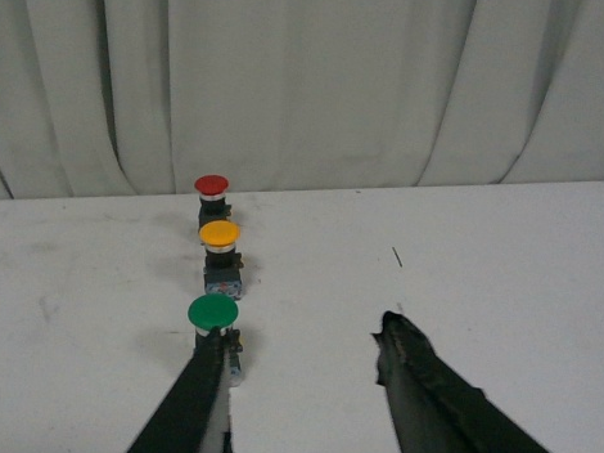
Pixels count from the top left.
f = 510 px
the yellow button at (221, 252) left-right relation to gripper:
left
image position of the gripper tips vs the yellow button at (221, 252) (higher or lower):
lower
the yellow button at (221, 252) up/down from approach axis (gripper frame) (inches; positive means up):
-7.7
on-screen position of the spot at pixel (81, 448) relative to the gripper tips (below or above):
below
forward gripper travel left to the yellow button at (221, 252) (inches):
12.6
